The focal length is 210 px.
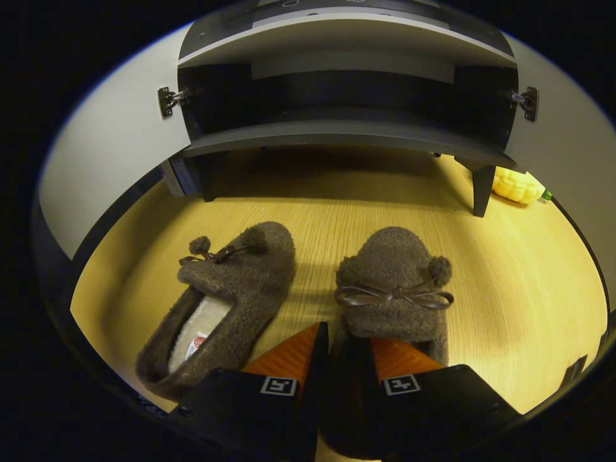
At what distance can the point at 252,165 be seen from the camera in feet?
1.46

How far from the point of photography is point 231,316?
0.447ft

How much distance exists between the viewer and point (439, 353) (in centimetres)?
8.4

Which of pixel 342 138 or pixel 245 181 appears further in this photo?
pixel 245 181

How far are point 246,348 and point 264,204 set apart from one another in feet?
0.78

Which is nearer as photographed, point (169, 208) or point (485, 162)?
point (485, 162)

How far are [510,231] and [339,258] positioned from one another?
0.935 ft

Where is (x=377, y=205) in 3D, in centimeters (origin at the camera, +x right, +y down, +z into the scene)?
(10.0, -4.2, 28.3)

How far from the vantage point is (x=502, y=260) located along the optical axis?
0.566ft

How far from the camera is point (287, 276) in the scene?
192 mm

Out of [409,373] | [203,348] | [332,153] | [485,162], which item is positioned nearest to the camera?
[409,373]

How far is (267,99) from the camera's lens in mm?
404

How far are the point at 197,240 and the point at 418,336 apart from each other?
19.7 cm

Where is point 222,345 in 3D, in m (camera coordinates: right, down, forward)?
(-0.067, 0.093, 0.119)

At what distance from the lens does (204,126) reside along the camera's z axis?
291mm

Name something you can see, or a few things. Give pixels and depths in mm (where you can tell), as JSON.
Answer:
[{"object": "yellow wooden floor", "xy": [523, 282]}, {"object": "shoe cabinet", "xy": [337, 138], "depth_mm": 207}]

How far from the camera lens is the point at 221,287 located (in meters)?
0.13

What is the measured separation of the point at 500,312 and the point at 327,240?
0.23m
